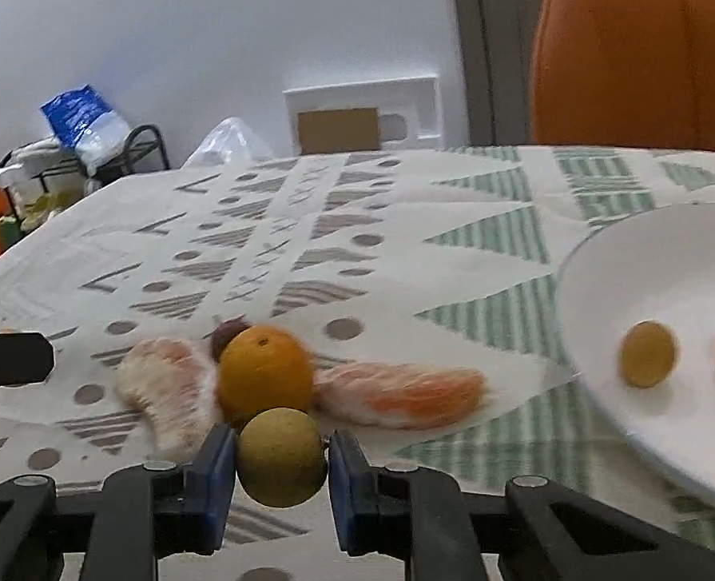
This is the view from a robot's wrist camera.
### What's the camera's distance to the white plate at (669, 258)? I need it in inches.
About 10.7 inches

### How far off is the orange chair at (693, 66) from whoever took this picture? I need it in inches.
About 25.3 inches

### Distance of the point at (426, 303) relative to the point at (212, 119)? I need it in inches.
About 66.9 inches

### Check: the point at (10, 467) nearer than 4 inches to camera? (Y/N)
N

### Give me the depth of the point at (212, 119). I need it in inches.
About 72.1 inches

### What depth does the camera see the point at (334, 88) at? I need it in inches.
About 65.7 inches

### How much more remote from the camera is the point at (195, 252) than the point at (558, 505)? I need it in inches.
About 12.6 inches

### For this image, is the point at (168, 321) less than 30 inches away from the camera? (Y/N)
Y

